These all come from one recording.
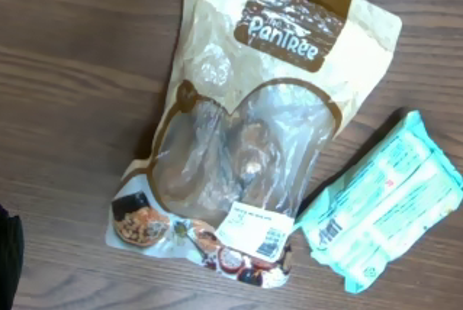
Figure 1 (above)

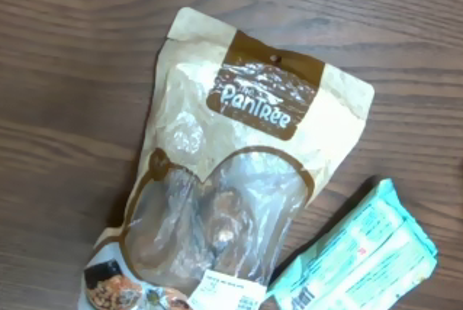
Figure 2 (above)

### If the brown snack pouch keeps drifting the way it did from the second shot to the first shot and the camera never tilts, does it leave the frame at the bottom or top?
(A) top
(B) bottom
A

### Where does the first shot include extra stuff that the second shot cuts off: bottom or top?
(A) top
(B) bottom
B

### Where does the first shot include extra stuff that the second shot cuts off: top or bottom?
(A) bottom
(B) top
A

